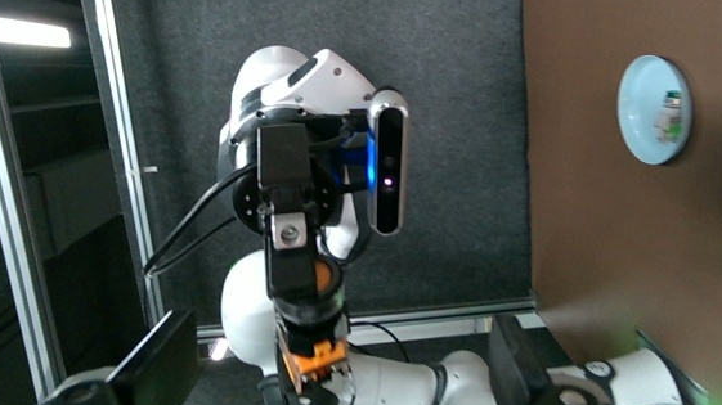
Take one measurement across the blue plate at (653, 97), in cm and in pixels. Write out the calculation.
Physical span ≈ 17.7 cm
Edges: (655, 57), (655, 163)
Span in pixels = 163 − 57 = 106 px
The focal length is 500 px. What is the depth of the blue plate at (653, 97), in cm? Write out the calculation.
Depth = focal length × physical span / span in pixels = 500 × 17.7 / 106 = 83.5 cm
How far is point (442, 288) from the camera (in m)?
1.61
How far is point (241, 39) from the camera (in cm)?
146.9
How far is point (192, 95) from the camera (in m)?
1.49
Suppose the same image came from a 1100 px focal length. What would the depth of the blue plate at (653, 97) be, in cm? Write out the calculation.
Depth = focal length × physical span / span in pixels = 1100 × 17.7 / 106 = 183.7 cm
